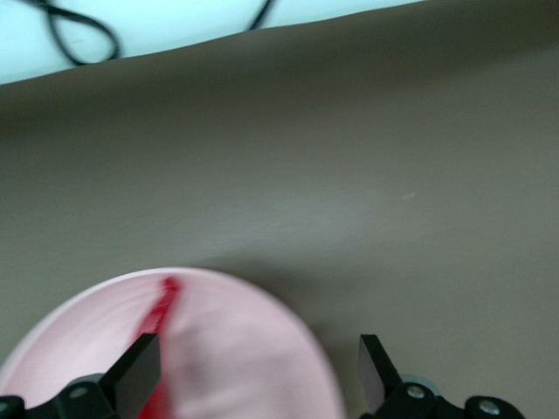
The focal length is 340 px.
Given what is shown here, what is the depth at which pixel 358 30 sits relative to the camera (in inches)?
10.18

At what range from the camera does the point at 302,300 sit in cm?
22.5

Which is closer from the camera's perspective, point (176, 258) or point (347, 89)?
point (176, 258)

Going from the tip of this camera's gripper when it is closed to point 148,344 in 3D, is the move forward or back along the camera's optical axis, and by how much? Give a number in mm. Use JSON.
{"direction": "back", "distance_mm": 26}

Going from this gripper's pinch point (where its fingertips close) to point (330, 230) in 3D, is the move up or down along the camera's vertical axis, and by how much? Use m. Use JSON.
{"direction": "up", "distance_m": 0.051}

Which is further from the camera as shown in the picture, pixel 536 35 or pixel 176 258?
pixel 536 35

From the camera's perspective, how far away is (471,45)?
0.859 feet

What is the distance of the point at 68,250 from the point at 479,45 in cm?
33.6

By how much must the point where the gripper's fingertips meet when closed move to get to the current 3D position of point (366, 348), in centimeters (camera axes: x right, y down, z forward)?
(4.4, -0.8, -2.9)

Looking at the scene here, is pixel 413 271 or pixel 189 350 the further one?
pixel 413 271

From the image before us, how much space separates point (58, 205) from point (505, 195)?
0.314 metres

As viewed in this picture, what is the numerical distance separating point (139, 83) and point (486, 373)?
0.314 m

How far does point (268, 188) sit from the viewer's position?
0.235 metres

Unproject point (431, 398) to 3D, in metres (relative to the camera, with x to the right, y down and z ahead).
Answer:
(0.045, 0.056, 0.101)

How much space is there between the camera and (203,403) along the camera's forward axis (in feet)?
0.675

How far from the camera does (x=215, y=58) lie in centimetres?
24.9

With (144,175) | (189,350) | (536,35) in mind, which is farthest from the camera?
(536,35)

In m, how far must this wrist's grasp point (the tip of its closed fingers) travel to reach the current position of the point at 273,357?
0.051

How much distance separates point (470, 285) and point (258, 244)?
150mm

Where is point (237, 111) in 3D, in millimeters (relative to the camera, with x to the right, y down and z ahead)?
(-32, -73, 243)

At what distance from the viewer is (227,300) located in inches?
8.25

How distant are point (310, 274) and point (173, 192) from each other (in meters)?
0.109

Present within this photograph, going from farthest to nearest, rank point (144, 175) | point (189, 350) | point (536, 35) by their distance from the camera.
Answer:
point (536, 35) → point (144, 175) → point (189, 350)

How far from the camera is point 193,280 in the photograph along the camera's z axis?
0.205m

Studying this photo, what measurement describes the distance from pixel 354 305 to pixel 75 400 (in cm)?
16.8

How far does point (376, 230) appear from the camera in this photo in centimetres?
23.5

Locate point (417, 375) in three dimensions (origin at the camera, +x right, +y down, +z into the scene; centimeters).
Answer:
(8.9, 10.7, 22.2)
